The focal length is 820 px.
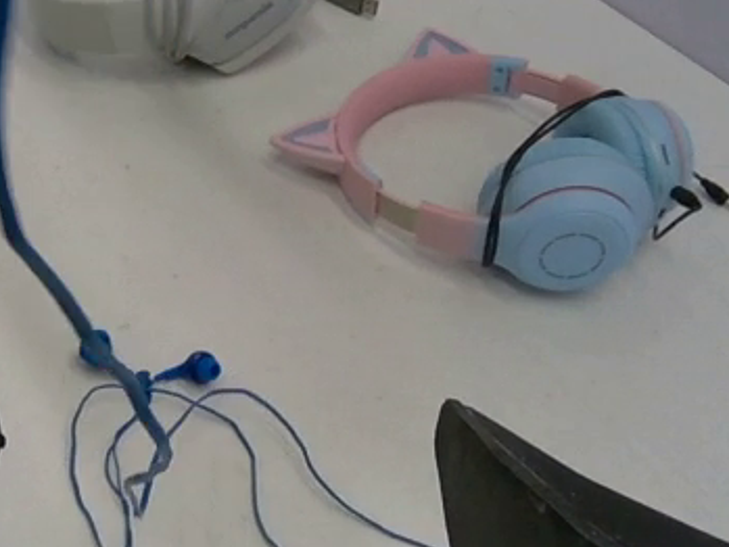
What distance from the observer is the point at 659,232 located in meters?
0.517

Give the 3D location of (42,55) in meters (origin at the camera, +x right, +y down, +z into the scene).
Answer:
(-0.227, -0.155, 0.564)

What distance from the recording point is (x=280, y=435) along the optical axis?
1.301 feet

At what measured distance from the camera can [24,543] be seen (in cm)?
33.6

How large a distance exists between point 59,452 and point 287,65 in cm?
34.0

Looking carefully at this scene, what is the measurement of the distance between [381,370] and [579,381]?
0.107 m

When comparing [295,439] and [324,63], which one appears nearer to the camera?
[295,439]

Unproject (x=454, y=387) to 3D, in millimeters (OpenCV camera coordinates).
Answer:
(46, 60, 435)

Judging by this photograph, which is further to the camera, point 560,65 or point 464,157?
point 560,65

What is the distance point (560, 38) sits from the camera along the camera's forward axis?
2.210ft

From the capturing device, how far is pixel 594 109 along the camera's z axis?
492 mm

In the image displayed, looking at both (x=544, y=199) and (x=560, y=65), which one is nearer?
(x=544, y=199)

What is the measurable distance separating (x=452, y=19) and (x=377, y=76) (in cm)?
14.4

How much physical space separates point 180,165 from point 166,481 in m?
0.220

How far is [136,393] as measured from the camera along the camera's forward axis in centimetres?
39.6

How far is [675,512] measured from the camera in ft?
1.341

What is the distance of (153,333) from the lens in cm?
42.4
